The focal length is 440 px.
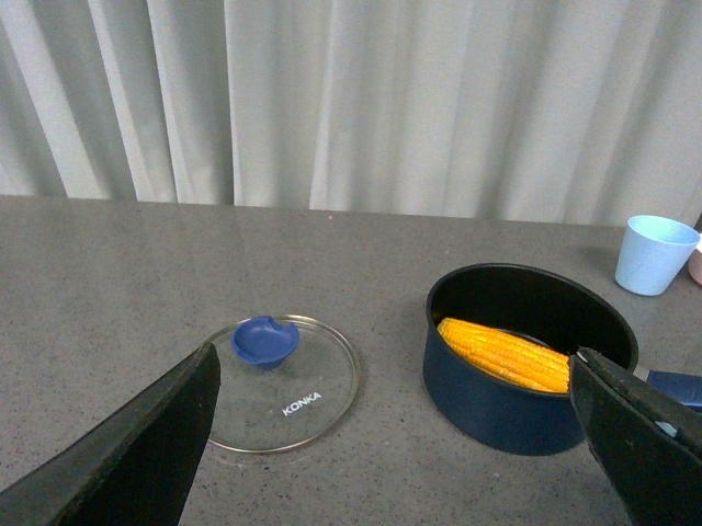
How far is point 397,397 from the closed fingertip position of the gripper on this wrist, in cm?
31.4

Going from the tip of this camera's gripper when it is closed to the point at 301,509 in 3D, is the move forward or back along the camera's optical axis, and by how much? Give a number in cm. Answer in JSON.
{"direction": "forward", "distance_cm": 20.7}

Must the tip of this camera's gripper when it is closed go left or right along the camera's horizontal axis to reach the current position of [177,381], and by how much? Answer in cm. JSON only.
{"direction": "left", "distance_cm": 4.2}

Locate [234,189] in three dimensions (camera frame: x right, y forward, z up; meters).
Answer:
(-0.191, 0.721, 0.133)

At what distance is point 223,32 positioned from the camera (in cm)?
61.6

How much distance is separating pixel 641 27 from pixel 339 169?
1.477 ft

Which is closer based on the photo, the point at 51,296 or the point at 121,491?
the point at 121,491

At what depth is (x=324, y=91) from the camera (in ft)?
2.036

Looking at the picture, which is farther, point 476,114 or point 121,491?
point 476,114

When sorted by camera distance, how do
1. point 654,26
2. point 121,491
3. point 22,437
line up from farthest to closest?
1. point 654,26
2. point 22,437
3. point 121,491

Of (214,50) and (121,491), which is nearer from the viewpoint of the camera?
(121,491)

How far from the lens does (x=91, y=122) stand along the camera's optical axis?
0.695 metres

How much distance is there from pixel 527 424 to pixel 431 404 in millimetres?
90

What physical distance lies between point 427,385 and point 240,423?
167mm

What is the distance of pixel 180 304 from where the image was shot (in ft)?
1.686

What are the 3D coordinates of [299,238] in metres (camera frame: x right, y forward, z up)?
(-0.075, 0.661, 0.047)

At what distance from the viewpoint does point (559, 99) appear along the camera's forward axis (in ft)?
1.978

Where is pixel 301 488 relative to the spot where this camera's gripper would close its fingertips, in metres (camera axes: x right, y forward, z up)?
(-0.045, 0.220, -0.140)

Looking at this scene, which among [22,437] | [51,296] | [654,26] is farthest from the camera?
[654,26]

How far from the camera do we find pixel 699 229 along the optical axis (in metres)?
0.738

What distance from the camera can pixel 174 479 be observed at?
0.081 meters

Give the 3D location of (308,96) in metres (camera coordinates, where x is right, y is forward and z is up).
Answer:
(-0.061, 0.652, 0.258)

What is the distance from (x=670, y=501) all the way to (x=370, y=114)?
0.652 m

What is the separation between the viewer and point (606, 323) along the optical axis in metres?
0.382

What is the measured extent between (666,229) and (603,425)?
59.5 centimetres

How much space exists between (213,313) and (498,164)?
0.487 meters

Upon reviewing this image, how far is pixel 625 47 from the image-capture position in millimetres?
583
